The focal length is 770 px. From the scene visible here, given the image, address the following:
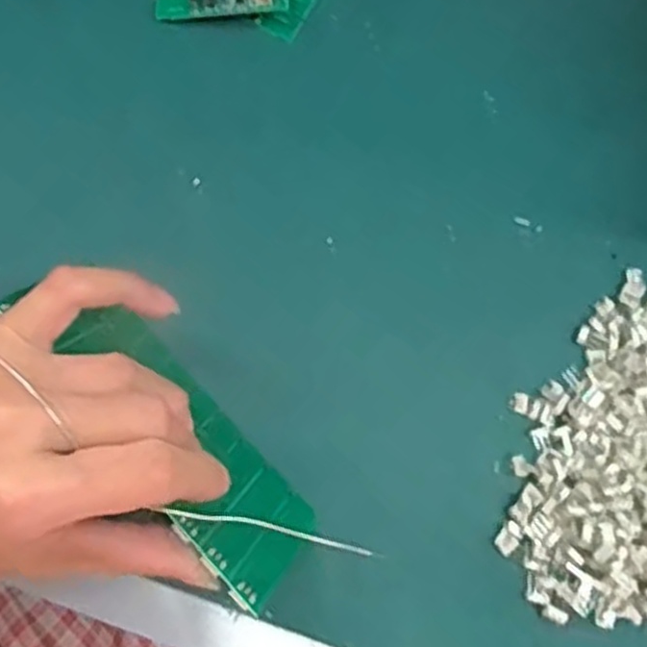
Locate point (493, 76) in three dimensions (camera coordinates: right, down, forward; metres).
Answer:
(0.081, -0.121, 0.377)

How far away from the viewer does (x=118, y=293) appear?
9.83 inches

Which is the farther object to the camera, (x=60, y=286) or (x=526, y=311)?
(x=526, y=311)

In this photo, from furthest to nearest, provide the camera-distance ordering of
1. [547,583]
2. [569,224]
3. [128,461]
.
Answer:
1. [569,224]
2. [547,583]
3. [128,461]

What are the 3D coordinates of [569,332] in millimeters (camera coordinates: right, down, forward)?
(101, 1, 355)

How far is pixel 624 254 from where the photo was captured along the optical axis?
0.368 meters

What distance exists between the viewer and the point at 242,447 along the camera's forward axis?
31.5 cm

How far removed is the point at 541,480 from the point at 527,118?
162mm

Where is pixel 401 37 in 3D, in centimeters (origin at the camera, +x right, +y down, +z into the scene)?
(3.8, -14.1, 37.3)

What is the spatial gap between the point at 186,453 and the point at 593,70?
0.276m

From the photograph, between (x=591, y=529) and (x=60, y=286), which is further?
(x=591, y=529)

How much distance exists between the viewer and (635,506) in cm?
33.9

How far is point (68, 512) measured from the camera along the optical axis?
0.730ft

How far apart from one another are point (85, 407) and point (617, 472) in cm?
21.4

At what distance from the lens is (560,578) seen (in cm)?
33.4

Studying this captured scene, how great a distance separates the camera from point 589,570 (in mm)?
334

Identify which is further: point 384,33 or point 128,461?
point 384,33

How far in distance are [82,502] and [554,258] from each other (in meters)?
0.234

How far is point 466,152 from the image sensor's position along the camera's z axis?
367 millimetres

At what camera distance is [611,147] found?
15.04 inches

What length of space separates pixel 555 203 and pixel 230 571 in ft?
0.710

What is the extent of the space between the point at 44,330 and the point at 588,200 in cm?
25.4

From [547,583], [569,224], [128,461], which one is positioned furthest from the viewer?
[569,224]
